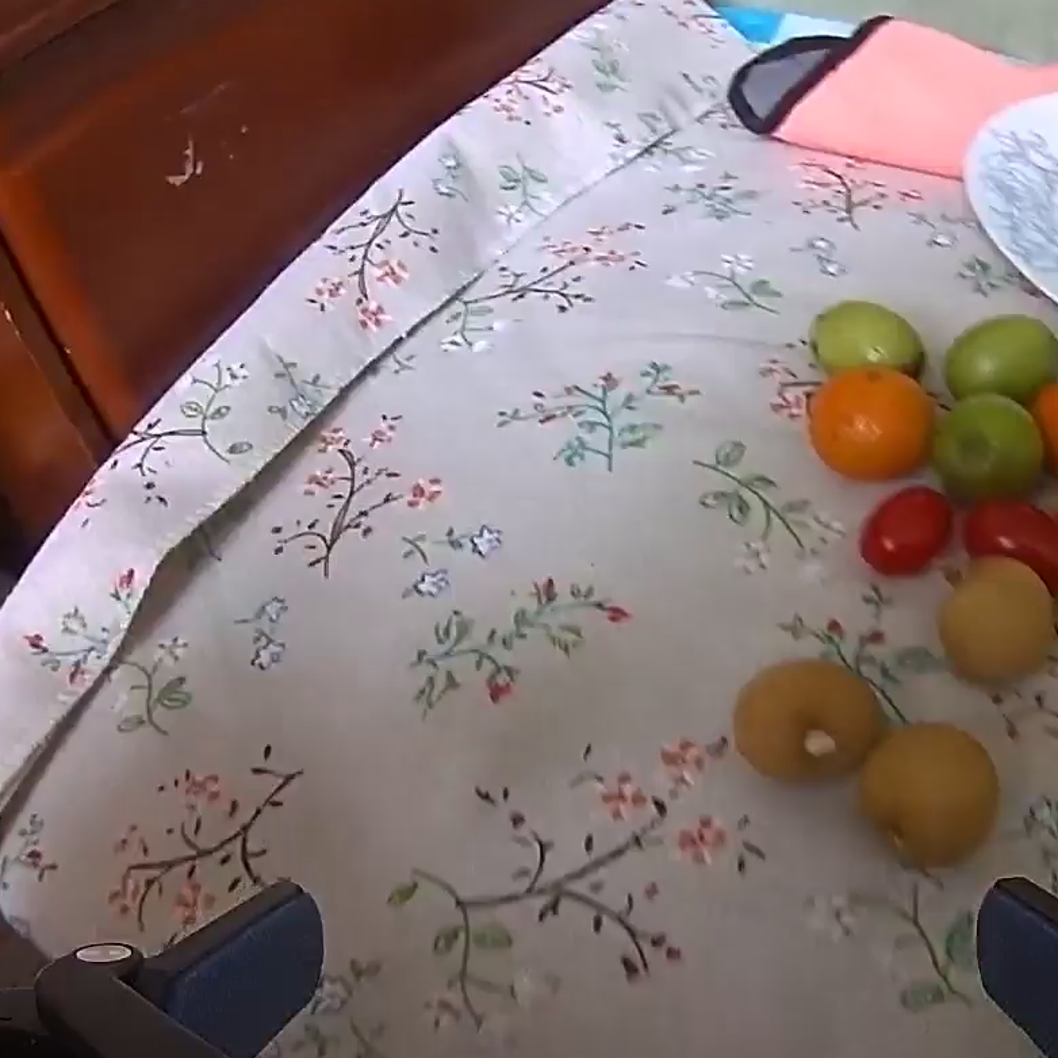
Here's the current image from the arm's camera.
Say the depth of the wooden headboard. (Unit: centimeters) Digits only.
23.5

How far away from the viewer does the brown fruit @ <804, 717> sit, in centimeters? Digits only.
20.2

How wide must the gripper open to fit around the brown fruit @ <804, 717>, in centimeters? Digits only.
3.1

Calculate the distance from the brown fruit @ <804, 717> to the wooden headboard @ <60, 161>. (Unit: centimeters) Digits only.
26.0

